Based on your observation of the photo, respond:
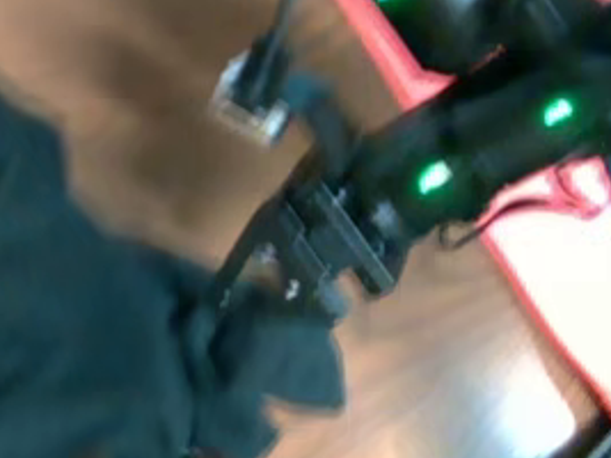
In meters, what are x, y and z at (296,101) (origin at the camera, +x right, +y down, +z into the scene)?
(-0.006, -0.064, 0.383)

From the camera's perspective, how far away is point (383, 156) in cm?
36.2

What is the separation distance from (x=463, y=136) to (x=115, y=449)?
243mm

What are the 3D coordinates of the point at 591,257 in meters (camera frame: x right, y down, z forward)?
(0.264, 0.027, 0.777)

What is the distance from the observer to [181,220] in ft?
1.686

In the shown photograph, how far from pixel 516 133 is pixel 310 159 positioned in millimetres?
94

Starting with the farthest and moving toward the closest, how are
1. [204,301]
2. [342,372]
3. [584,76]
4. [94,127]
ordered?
1. [342,372]
2. [94,127]
3. [204,301]
4. [584,76]

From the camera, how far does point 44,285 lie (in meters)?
0.415

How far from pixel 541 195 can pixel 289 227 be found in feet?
1.511

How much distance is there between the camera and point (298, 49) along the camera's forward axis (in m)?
0.644

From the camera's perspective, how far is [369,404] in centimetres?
55.9

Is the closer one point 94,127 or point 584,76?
point 584,76

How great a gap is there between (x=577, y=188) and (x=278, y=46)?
0.505 m

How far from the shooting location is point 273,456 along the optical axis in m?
0.496

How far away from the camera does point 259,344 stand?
17.67 inches

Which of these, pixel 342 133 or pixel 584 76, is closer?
pixel 584 76

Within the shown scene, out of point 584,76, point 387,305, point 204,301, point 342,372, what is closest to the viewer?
point 584,76

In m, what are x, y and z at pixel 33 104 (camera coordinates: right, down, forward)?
(-0.181, -0.084, 0.473)

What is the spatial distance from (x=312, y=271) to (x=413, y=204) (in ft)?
0.183

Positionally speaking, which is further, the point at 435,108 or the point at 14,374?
the point at 14,374

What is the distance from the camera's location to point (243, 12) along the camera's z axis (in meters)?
0.622

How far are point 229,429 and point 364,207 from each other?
6.33 inches

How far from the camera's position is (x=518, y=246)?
717mm
